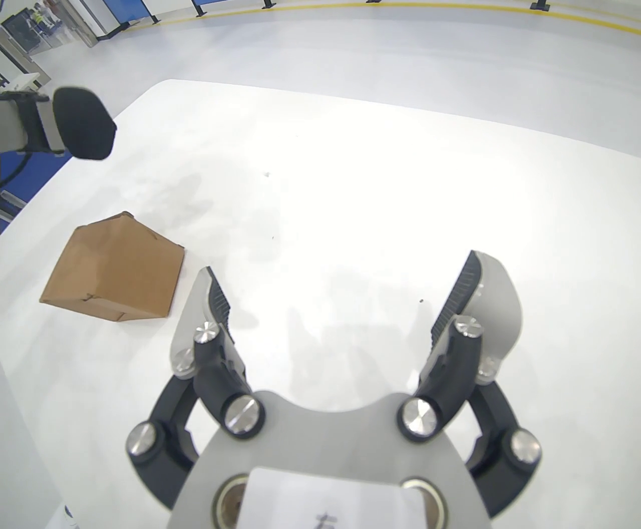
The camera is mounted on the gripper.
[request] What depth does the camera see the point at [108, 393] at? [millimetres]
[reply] 222 millimetres.
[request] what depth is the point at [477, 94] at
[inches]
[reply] 52.4 inches.
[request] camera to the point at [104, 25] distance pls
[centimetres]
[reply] It's about 344.9 centimetres away.
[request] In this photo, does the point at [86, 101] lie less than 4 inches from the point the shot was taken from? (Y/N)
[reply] N
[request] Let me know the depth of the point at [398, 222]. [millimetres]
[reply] It's about 252 millimetres away.
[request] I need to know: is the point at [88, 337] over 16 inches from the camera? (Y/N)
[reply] N
